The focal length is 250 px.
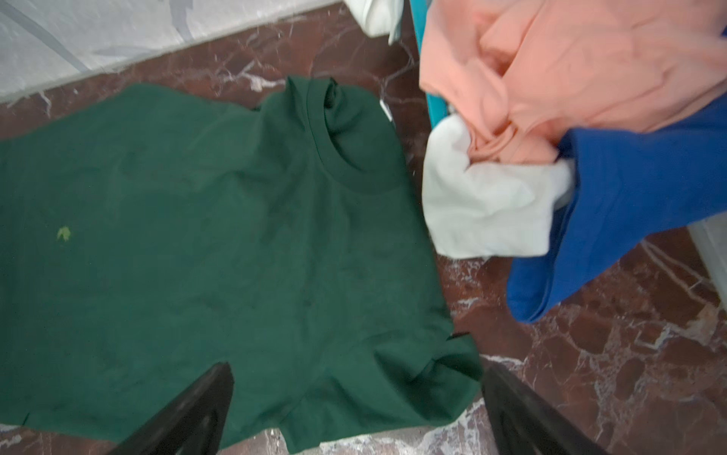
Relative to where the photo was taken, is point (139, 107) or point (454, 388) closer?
point (454, 388)

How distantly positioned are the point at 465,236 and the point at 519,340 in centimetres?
13.7

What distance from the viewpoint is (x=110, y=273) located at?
33.5cm

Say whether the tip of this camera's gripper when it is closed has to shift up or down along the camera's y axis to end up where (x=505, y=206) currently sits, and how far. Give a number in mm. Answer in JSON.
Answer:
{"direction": "up", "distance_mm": 65}

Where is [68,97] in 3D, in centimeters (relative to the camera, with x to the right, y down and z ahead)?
(-47.2, -20.3, 42.2)

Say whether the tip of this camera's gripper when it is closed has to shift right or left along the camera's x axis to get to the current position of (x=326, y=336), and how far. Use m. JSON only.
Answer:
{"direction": "left", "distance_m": 0.029}

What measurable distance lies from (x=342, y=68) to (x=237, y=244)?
0.857 ft

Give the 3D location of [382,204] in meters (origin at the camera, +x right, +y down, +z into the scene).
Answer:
(0.032, -0.027, 0.303)

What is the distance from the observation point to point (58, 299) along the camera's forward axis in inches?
13.32

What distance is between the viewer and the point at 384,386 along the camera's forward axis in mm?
251

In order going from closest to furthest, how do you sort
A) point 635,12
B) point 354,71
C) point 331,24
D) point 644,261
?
point 635,12 → point 644,261 → point 354,71 → point 331,24

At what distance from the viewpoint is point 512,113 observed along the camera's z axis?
19.7 centimetres

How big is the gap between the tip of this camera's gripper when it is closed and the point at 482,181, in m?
0.147

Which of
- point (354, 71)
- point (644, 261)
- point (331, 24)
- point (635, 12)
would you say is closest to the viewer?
point (635, 12)

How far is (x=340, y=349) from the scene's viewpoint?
0.273 metres

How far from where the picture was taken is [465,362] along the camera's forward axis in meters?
0.255

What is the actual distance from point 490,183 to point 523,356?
0.584 ft

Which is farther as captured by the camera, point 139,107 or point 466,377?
point 139,107

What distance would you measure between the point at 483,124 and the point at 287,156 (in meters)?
0.232

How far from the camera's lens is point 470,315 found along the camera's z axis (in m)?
0.265

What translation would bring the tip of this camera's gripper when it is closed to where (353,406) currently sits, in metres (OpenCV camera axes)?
(0.000, 0.115, 0.161)

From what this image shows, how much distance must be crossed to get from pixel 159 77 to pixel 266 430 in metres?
0.488

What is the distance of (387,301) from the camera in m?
0.277

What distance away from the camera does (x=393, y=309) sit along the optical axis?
0.274m

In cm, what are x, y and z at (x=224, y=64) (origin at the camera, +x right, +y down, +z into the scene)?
(-19.6, -23.1, 38.6)

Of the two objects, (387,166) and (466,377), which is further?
(387,166)

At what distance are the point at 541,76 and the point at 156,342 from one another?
0.467 m
